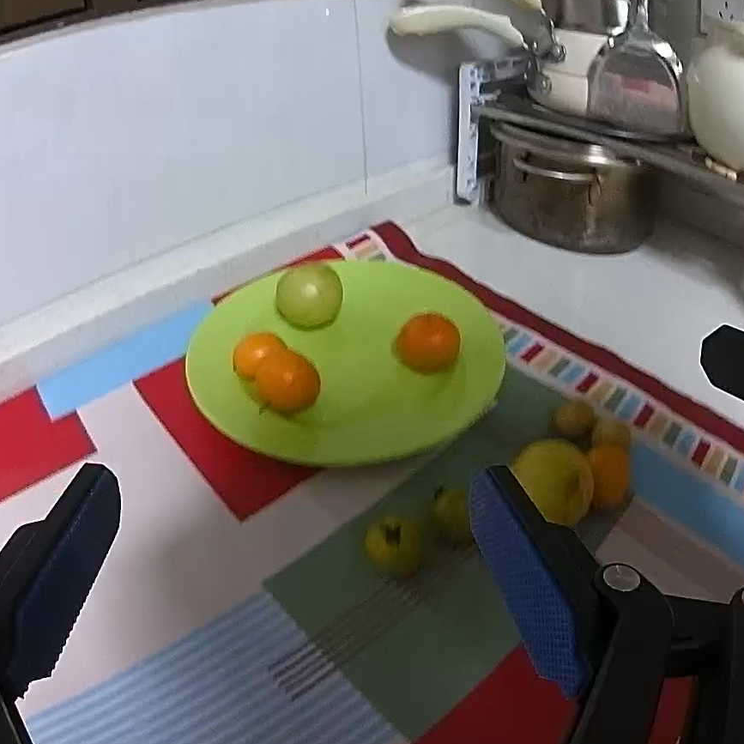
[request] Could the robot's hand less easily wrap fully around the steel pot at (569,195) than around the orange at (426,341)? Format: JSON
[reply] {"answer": "yes"}
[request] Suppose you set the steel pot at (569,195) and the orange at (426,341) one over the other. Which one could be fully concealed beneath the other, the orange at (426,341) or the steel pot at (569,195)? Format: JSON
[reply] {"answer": "the orange"}
